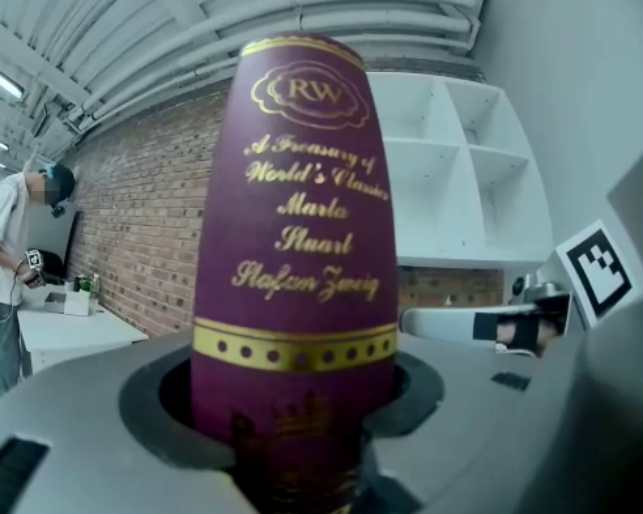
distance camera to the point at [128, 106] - 37.7 inches
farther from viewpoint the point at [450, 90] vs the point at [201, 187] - the point at [201, 187]
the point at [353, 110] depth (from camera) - 2.4 inches
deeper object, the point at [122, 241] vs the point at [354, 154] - the point at [122, 241]
